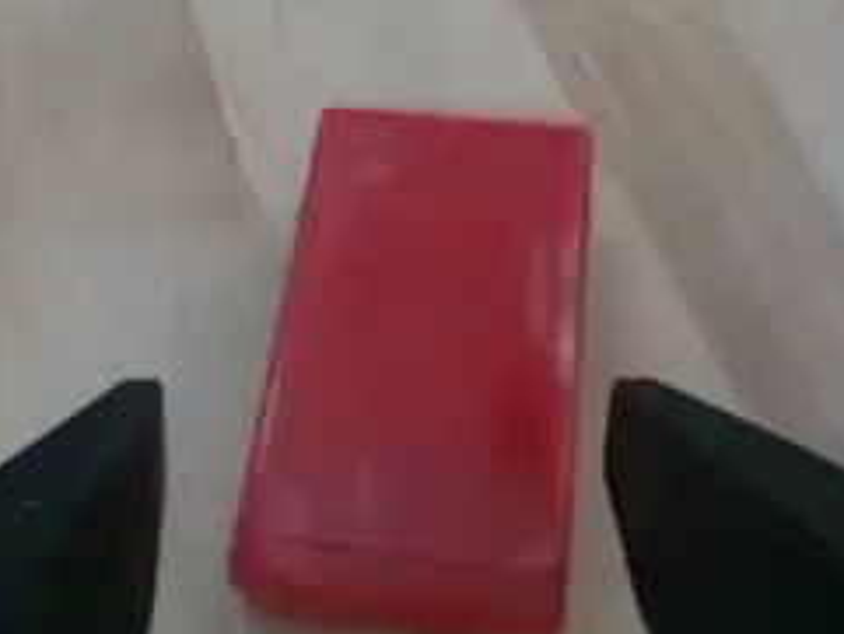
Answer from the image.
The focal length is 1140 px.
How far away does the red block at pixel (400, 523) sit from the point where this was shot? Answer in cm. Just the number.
10.8
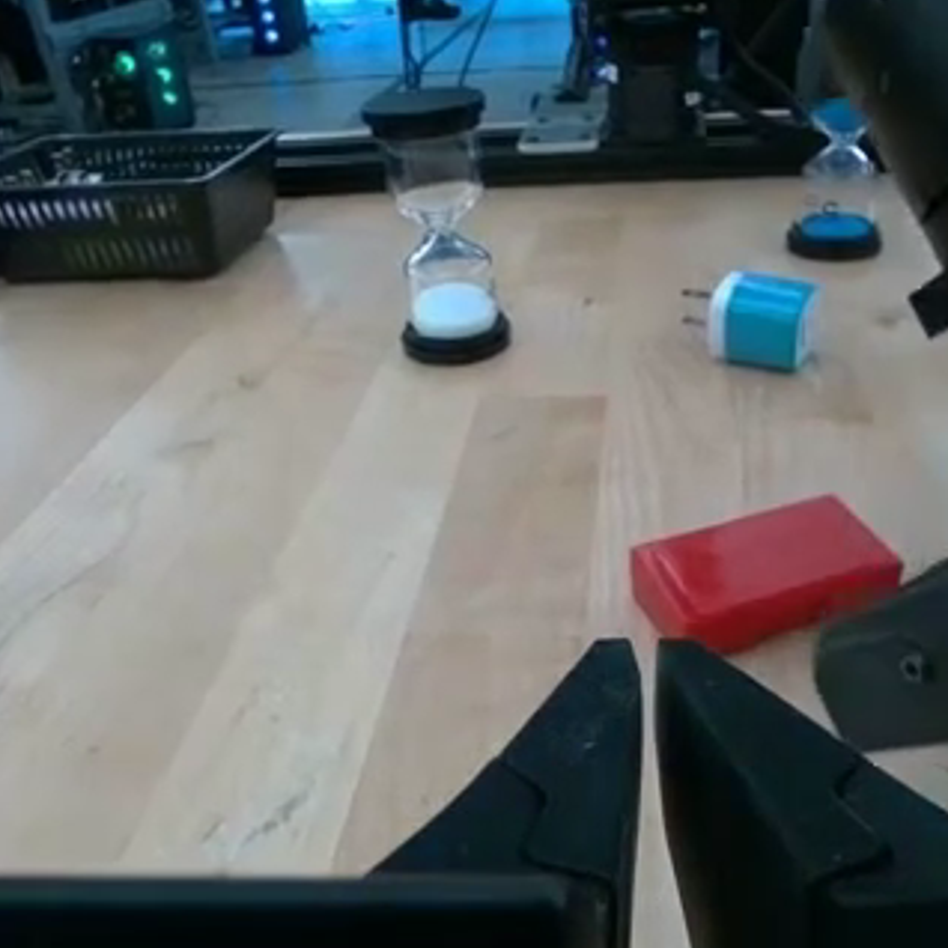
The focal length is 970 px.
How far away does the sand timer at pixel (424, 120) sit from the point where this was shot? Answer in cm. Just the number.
34.9
